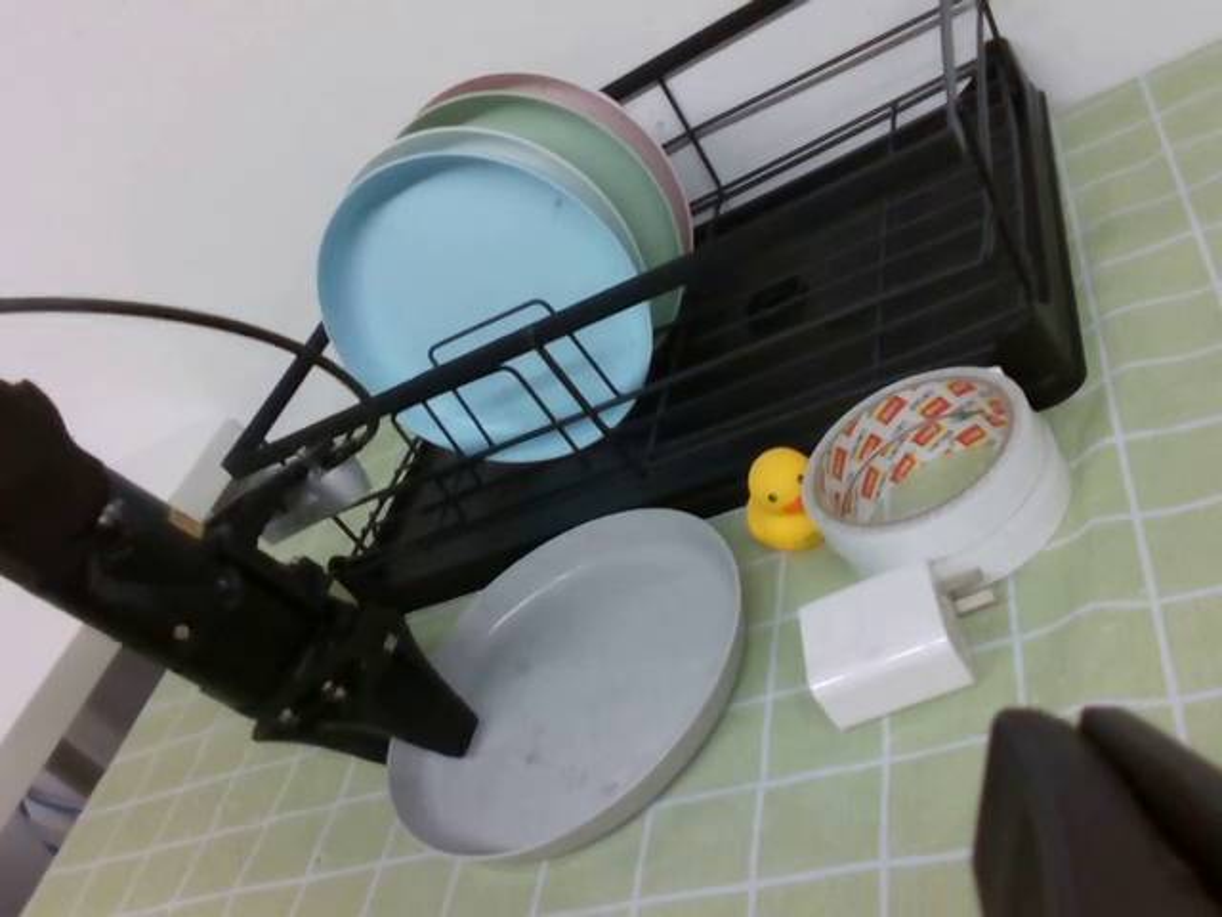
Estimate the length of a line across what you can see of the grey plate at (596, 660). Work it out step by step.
Actual size ≈ 17.9 cm
Edges: (421, 842), (722, 540)
Apparent size = √((722 - 421)² + (842 - 540)²) = 426 px
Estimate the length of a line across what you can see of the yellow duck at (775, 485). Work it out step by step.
Actual size ≈ 4.2 cm
Edges: (769, 451), (788, 548)
Apparent size = √((788 - 769)² + (548 - 451)²) = 99 px
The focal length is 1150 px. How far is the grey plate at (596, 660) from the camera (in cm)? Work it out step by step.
Depth = focal length × actual size / apparent size = 1150 × 17.9 / 426 = 48.3 cm
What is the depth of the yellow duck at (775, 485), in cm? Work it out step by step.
Depth = focal length × actual size / apparent size = 1150 × 4.2 / 99 = 48.8 cm
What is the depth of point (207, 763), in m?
0.635
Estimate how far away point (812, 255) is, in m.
0.621
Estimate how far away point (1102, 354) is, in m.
0.460
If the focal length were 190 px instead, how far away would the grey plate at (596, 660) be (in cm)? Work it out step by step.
Depth = focal length × actual size / apparent size = 190 × 17.9 / 426 = 8.0 cm
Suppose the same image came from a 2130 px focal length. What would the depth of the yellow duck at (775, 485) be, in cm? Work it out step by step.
Depth = focal length × actual size / apparent size = 2130 × 4.2 / 99 = 90.4 cm
